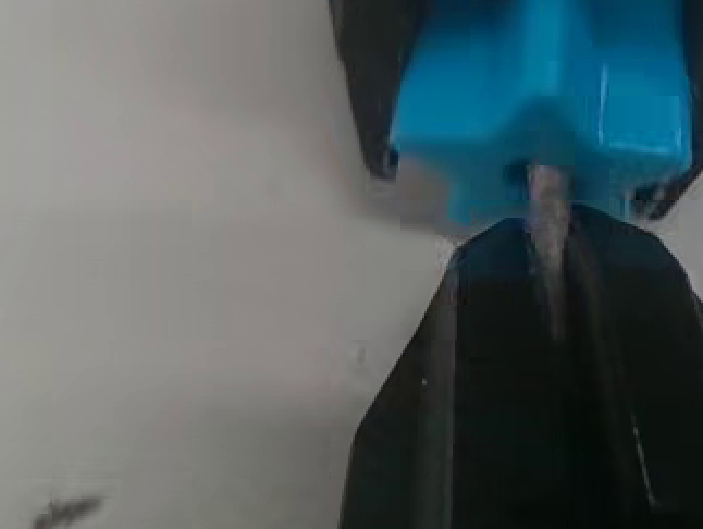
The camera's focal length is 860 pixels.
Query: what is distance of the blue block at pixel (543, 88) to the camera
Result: 0.084 meters.
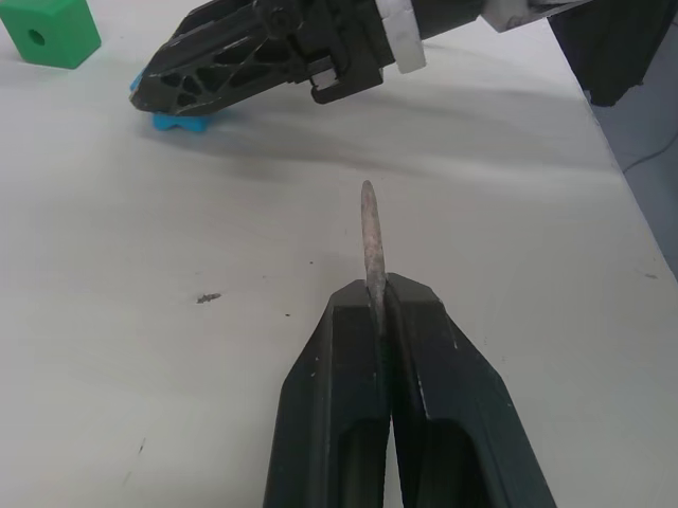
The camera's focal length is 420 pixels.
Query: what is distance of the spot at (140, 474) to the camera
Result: 0.100 meters.
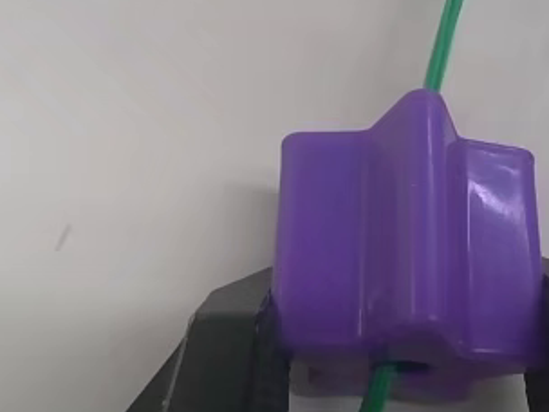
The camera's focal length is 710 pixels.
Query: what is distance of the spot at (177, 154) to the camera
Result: 0.114 meters.
